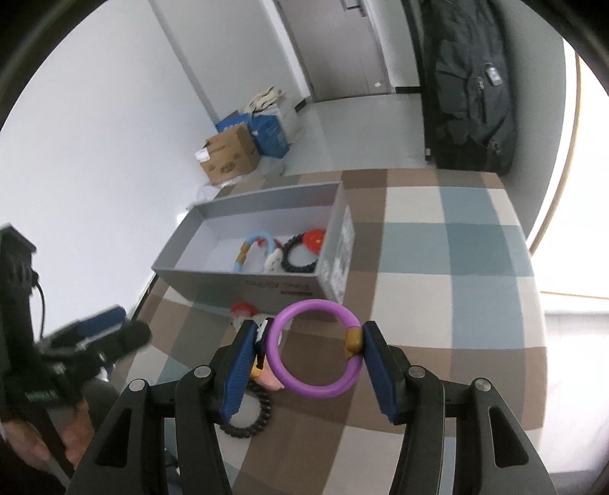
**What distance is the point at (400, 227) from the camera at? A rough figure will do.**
approximately 22 cm

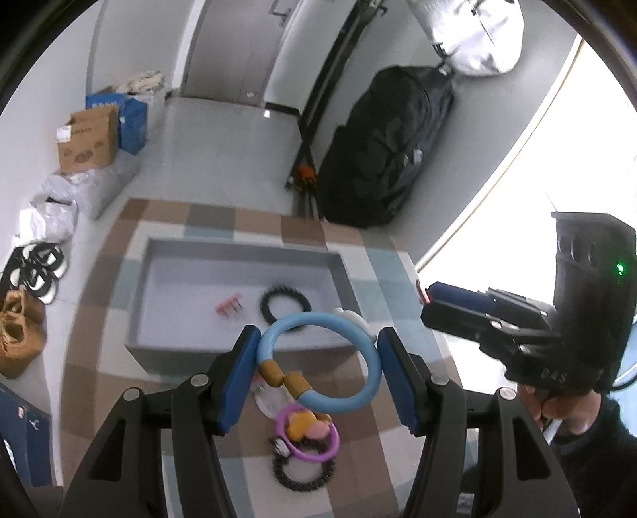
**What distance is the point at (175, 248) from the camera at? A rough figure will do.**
approximately 18 cm

